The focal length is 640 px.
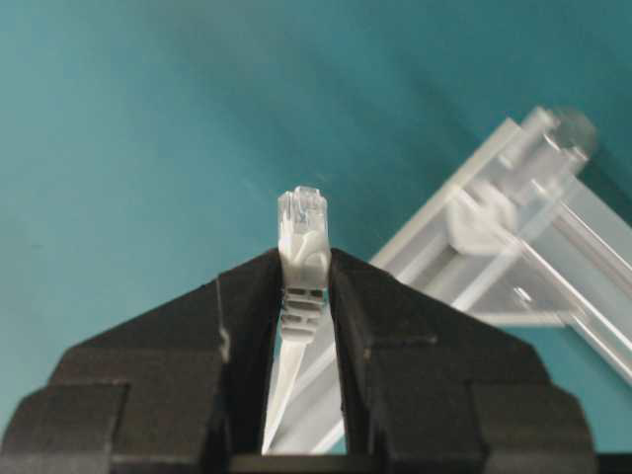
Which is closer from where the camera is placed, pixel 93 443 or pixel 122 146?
pixel 93 443

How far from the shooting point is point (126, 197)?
0.24m

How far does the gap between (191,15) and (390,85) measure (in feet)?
0.27

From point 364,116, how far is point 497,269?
75 millimetres

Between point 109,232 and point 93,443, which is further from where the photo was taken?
point 109,232

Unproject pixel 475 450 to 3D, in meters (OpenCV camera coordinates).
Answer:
(0.017, 0.021, 0.067)

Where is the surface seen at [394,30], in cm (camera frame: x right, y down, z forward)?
(3.1, -8.2, 24.2)

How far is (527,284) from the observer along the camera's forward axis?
0.21 metres

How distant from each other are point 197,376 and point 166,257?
16.4 cm

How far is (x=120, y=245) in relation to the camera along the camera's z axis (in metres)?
0.24

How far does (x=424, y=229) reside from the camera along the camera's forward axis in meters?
0.20

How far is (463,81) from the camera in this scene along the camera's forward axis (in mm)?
236

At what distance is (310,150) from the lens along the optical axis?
23.5cm

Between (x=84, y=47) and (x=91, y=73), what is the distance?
1.1 centimetres

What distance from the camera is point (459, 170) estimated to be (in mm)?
228

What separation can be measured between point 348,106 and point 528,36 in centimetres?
7.2

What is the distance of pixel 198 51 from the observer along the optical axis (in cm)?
24.4

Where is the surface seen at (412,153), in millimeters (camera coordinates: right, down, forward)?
(37, -34, 234)

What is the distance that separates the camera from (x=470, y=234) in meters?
0.20

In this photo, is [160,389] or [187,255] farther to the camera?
[187,255]

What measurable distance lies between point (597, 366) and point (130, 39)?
214mm
